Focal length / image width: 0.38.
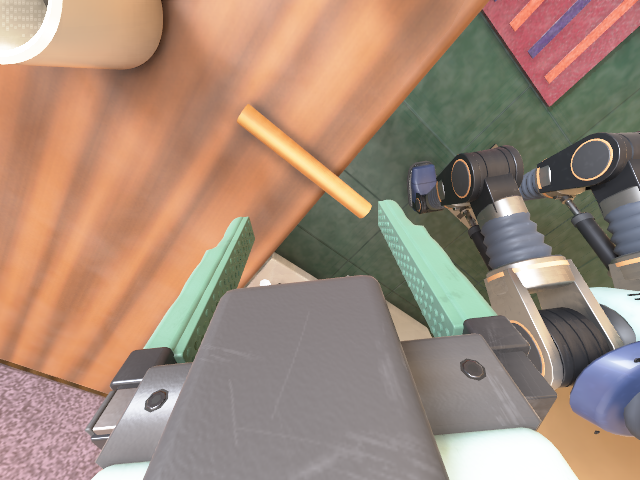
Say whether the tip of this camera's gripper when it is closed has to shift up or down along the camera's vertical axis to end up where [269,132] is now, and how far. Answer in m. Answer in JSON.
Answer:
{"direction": "up", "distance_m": 0.057}

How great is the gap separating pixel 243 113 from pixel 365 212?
0.107 meters

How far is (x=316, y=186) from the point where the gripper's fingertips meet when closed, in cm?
4.4

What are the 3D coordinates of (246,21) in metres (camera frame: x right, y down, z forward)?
(-0.042, -0.126, 0.151)

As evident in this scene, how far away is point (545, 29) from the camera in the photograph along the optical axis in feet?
2.555

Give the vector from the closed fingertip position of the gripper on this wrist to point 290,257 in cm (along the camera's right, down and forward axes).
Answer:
(-13.2, 9.3, 102.7)

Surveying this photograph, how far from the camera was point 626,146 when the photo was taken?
20.68 inches

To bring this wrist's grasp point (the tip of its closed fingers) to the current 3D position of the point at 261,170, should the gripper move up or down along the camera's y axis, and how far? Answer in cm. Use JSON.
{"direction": "up", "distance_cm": 3.9}

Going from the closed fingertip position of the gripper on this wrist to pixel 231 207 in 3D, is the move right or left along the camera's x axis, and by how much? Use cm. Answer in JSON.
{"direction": "left", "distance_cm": 6.7}

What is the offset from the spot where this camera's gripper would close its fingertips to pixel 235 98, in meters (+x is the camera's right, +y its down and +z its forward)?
(-0.052, -0.080, 0.002)

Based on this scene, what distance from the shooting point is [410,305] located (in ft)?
4.466

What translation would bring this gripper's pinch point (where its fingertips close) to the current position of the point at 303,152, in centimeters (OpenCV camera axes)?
(-0.8, -4.7, 1.0)

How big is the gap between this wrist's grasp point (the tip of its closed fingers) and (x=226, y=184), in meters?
0.080

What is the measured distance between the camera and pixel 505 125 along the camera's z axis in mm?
928

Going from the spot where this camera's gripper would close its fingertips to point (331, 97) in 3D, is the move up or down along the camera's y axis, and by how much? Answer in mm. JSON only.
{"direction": "up", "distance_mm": 81}

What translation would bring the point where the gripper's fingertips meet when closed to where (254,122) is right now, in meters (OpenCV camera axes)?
(-0.038, -0.062, -0.003)

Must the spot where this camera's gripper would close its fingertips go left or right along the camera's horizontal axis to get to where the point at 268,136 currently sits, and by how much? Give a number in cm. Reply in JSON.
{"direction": "left", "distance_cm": 3.0}

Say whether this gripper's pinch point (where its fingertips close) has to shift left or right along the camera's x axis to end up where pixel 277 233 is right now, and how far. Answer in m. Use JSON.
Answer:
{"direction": "left", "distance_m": 0.033}

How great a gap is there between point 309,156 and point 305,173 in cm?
1.2

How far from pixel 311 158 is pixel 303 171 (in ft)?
0.034
